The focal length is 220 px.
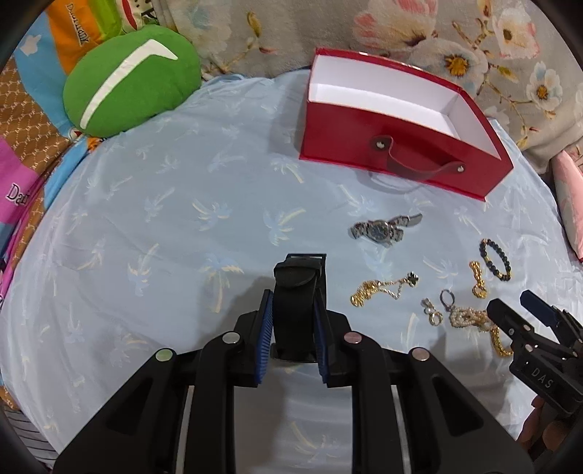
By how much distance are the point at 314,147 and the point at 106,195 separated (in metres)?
0.317

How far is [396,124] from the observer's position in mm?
215

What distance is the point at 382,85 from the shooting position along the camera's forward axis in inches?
14.33

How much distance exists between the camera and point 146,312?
6.63 inches

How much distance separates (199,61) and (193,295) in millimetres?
584

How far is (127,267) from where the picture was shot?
0.192 metres

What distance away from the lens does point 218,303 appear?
181mm

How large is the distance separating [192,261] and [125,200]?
0.521 feet

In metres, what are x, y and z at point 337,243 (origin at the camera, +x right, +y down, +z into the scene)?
(0.045, 0.006, 0.220)

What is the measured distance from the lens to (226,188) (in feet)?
0.846

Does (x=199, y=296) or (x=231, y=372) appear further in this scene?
(x=199, y=296)

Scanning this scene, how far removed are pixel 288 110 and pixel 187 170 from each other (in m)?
0.215

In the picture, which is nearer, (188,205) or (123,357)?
(123,357)

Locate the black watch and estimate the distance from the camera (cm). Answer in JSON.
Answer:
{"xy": [297, 288], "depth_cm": 10.5}

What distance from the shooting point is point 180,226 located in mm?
225

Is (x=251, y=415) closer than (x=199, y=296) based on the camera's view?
Yes

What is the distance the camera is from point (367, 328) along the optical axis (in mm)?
173

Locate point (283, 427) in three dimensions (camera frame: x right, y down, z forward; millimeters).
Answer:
(-6, 145, 125)
